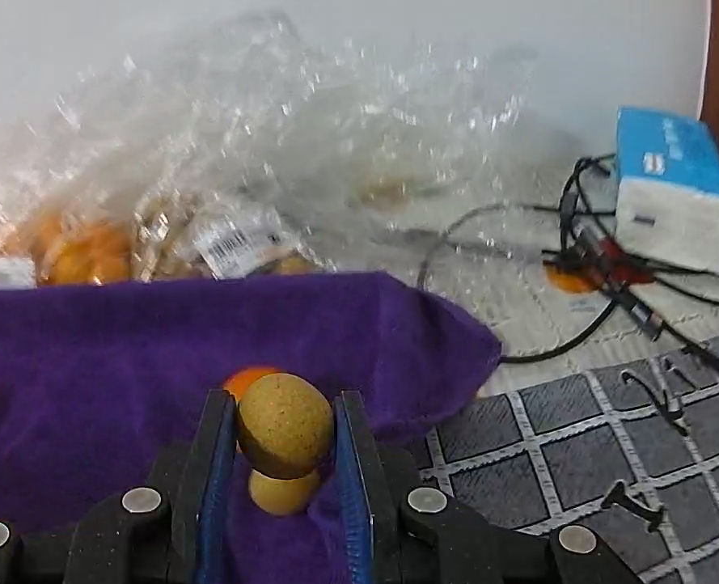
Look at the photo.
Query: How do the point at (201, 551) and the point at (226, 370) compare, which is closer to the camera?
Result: the point at (201, 551)
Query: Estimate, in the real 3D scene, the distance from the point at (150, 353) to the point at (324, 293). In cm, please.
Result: 10.6 cm
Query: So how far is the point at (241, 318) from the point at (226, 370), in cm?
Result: 2.9 cm
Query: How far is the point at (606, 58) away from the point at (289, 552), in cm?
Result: 43.4 cm
